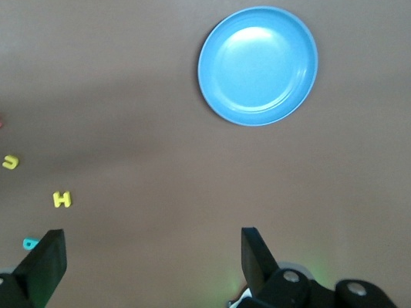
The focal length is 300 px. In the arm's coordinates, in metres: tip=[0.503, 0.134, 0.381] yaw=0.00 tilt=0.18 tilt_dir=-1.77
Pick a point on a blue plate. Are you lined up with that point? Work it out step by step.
Blue plate: pixel (257, 65)
Spot straight below the gripper: (173, 95)
Error right in the picture ≈ 0.145 m
Error up in the picture ≈ 0.053 m
Picture right, in the arm's axes = (cos(yaw), sin(yaw)) = (cos(0.00), sin(0.00)) = (1.000, 0.000)
Picture up, in the arm's axes = (-sin(yaw), cos(yaw)) = (0.000, 1.000)
Move = error right · picture right + error up · picture up = 0.145 · (1.000, 0.000) + 0.053 · (0.000, 1.000) = (0.145, 0.053) m
Goal = tip + move = (0.503, 0.134) + (0.145, 0.053) = (0.648, 0.187) m
Distance to move = √(0.145² + 0.053²) = 0.154 m
Lined up (within 0.02 m)? 0.154 ≥ 0.02, so no
